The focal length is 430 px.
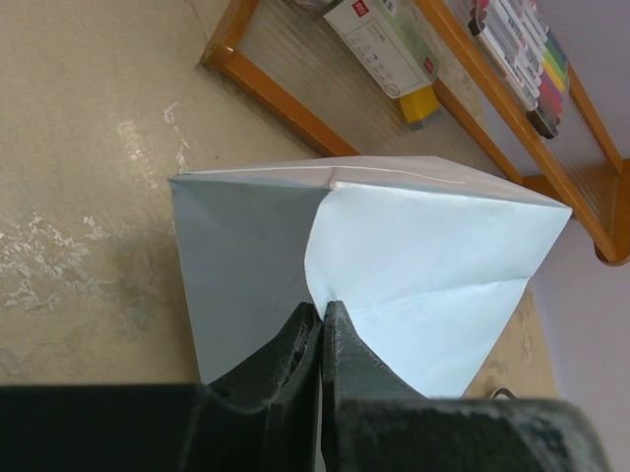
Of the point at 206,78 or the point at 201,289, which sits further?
the point at 206,78

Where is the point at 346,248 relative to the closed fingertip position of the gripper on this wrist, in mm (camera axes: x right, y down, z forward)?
(8, -21, 3)

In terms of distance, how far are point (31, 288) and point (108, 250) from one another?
4.7 cm

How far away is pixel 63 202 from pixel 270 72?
0.626 feet

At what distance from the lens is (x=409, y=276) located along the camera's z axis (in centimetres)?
17.8

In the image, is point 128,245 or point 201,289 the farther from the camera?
point 128,245

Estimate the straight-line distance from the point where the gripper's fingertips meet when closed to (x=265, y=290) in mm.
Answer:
30

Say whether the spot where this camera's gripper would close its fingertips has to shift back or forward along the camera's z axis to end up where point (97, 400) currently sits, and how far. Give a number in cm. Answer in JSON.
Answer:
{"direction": "back", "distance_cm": 11.5}

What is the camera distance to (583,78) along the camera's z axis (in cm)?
52.1

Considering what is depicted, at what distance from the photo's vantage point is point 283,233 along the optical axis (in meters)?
0.152

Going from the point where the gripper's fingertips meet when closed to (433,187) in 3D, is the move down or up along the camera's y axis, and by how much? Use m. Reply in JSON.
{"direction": "up", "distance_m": 0.044}

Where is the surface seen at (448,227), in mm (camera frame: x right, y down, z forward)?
(56, -3, 173)

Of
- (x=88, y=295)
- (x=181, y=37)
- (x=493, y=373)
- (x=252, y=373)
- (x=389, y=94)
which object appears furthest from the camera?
(x=493, y=373)

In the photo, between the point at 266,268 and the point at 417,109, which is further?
the point at 417,109

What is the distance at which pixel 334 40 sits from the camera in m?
0.418

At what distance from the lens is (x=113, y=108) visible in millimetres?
296

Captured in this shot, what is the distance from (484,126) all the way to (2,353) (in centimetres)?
60.3

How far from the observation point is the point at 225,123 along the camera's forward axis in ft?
1.139

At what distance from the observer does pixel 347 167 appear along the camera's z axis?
16.9cm

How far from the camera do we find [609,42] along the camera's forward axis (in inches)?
19.05

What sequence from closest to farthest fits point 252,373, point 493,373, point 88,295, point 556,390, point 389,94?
point 252,373 → point 88,295 → point 389,94 → point 493,373 → point 556,390

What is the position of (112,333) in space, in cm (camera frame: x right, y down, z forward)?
(-13.0, 6.4, 28.3)

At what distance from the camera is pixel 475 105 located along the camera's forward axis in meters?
0.605

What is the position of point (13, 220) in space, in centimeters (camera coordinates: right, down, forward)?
(-17.4, -0.9, 25.6)

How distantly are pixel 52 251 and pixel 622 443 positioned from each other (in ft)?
2.892

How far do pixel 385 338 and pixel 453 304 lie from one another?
44mm

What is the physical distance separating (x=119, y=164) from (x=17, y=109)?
2.41 inches
